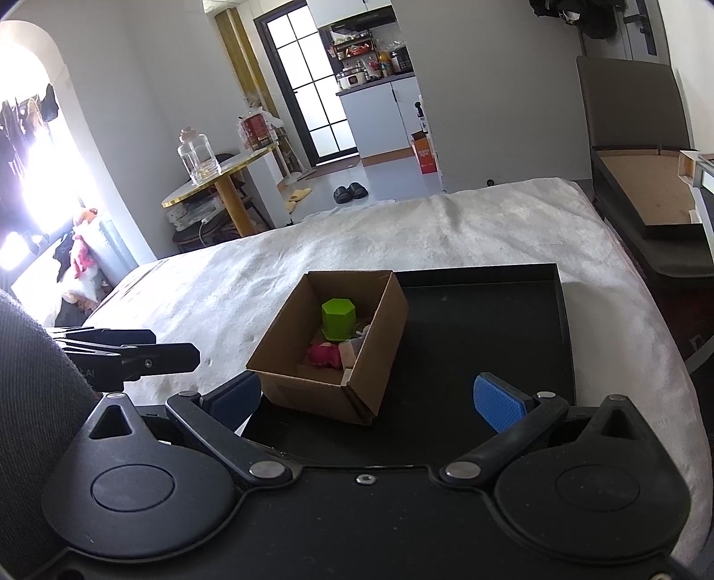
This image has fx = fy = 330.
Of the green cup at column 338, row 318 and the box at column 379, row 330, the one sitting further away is the green cup.
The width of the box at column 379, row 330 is 7 inches.
